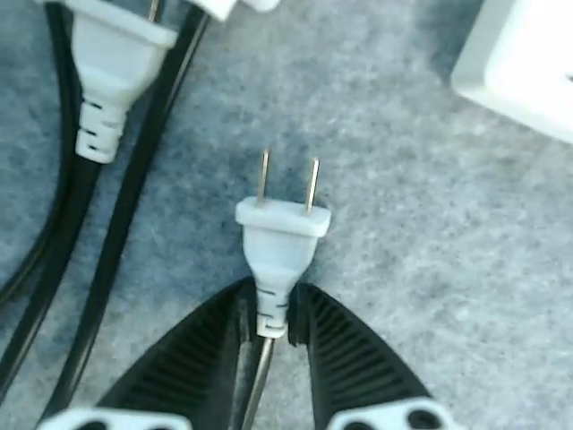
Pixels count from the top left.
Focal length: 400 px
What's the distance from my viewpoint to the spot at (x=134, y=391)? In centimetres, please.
approx. 8.1 cm
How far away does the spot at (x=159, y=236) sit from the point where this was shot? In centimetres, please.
approx. 11.4 cm
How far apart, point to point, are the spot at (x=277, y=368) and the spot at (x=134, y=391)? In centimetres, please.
approx. 5.0 cm
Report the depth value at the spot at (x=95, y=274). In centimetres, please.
approx. 11.4 cm
